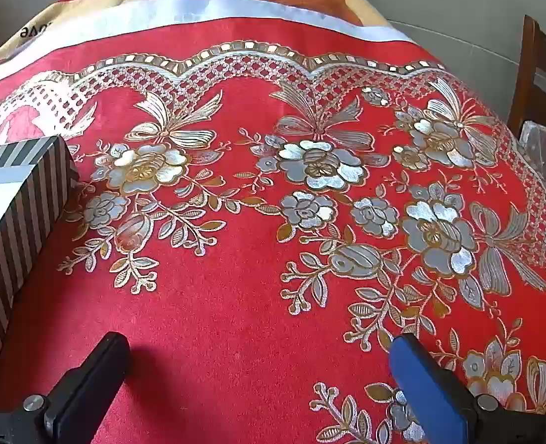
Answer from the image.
Operator: Looking at this photo, would you say pixel (182, 293) is nearer to the camera than pixel (309, 204)?
(A) No
(B) Yes
Robot: B
Operator: Determine whether pixel (150, 244) is located at a distance greater than 9.7 cm from the camera.
(A) Yes
(B) No
Robot: A
Operator: how far away is pixel (408, 240) from the camera in this shot
(A) 9.7 cm
(B) 14.6 cm
(C) 32.9 cm
(D) 21.9 cm
Robot: B
Operator: Who's closer to the camera, pixel (435, 49) or pixel (220, 188)?
(A) pixel (435, 49)
(B) pixel (220, 188)
Robot: B
Operator: Let me check the distance from pixel (435, 49) to pixel (408, 240).
(A) 95.3 cm
(B) 27.5 cm
(C) 41.6 cm
(D) 63.0 cm
Robot: D
Operator: the depth at pixel (504, 302)?
(A) 2.6 cm
(B) 5.7 cm
(C) 12.3 cm
(D) 1.2 cm
Robot: C
Operator: In three-dimensional space, how far apart are pixel (150, 244) and pixel (309, 204)?
(A) 16.6 cm
(B) 4.1 cm
(C) 8.2 cm
Robot: C
